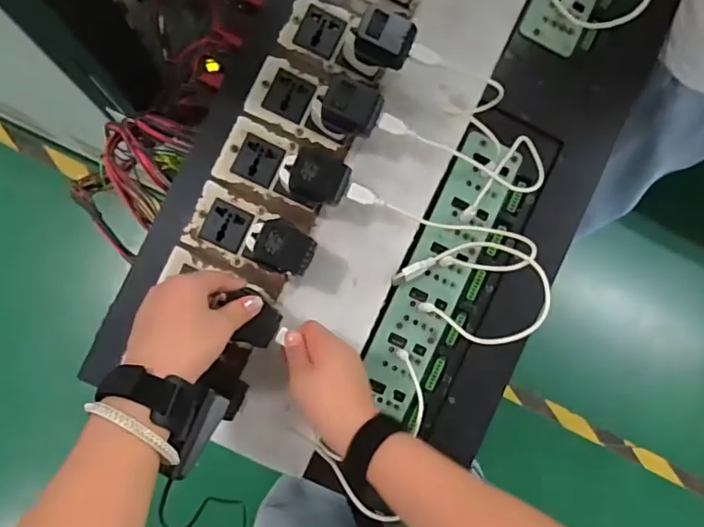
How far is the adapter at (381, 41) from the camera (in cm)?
47.0
